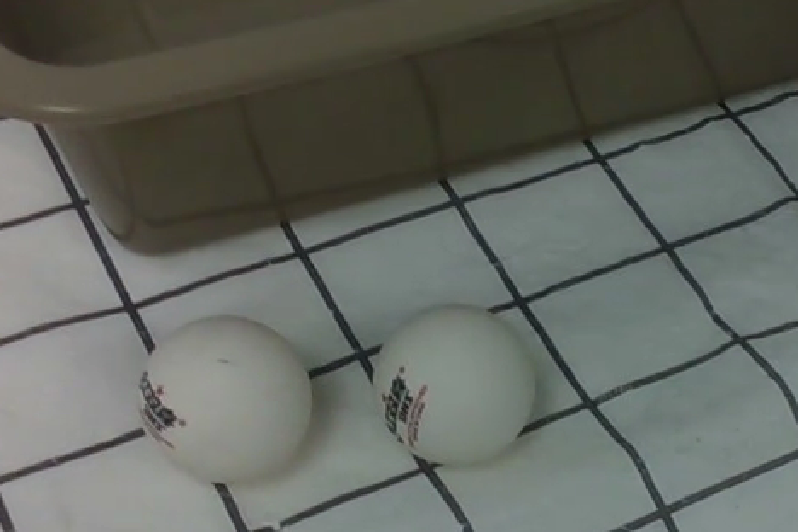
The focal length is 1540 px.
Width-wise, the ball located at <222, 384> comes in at 3.9 centimetres.
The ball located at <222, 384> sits 35.7 centimetres from the camera.
